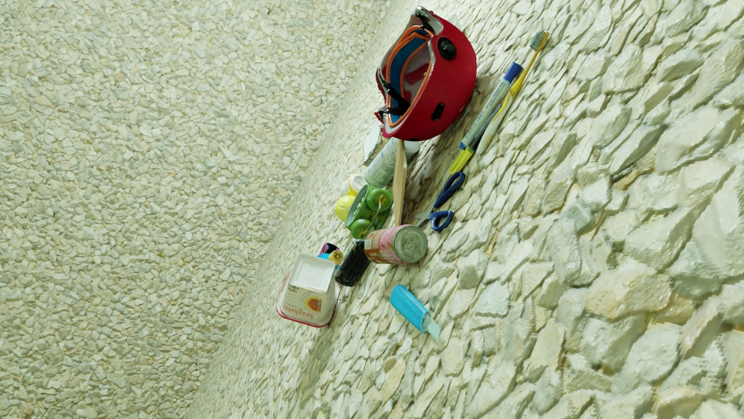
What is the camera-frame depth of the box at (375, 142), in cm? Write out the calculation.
Edges: (382, 125), (363, 164)
Actual span parallel to the image plane: about 10.6 cm
Span in pixels = sqrt((382 - 363)^2 + (164 - 125)^2) = 43 px
Focal length: about 530 px
Distance from the camera = focal length * actual span / span in pixels = 530 * 10.6 / 43 = 130.7 cm
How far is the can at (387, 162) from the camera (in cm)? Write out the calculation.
Edges: (410, 140), (370, 184)
Actual span parallel to the image plane: about 12.4 cm
Span in pixels = sqrt((410 - 370)^2 + (184 - 140)^2) = 59 px
Distance from the camera = focal length * actual span / span in pixels = 530 * 12.4 / 59 = 111.4 cm
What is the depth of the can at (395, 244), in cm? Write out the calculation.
Edges: (364, 244), (427, 244)
Actual span parallel to the image plane: about 9.9 cm
Span in pixels = 427 - 364 = 63 px
Distance from the camera = focal length * actual span / span in pixels = 530 * 9.9 / 63 = 83.3 cm
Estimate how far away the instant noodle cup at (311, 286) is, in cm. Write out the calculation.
Edges: (318, 256), (299, 322)
Actual span parallel to the image plane: about 13.7 cm
Span in pixels = sqrt((318 - 299)^2 + (322 - 256)^2) = 69 px
Distance from the camera = focal length * actual span / span in pixels = 530 * 13.7 / 69 = 105.2 cm
